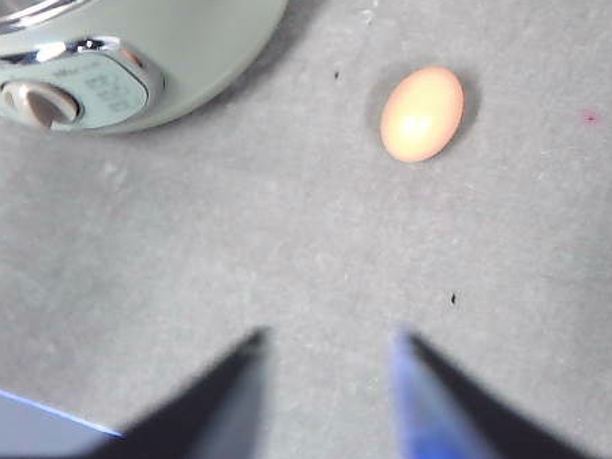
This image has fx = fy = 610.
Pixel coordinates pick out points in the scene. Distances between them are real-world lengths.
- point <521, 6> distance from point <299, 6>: 14.9 cm.
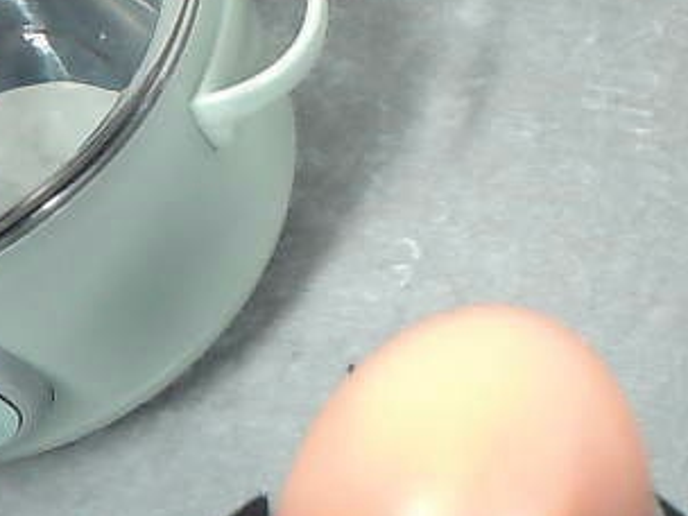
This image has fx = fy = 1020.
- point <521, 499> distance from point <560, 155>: 35.8 cm.
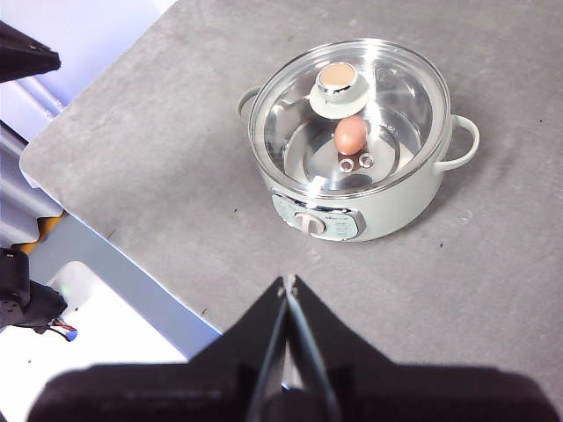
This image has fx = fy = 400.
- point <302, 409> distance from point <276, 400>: 0.5 cm.
